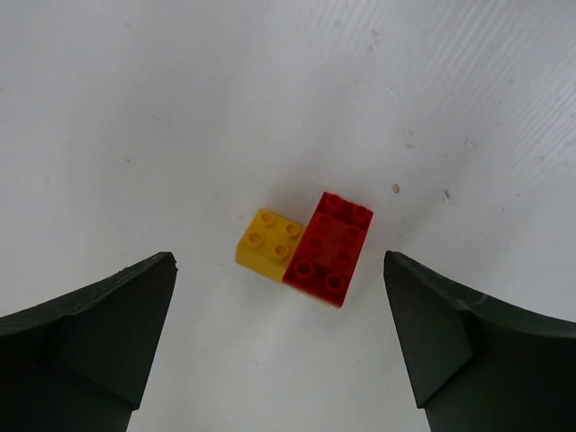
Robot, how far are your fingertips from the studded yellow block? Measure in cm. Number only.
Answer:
5.1
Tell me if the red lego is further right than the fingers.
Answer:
yes
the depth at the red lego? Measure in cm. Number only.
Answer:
17.8
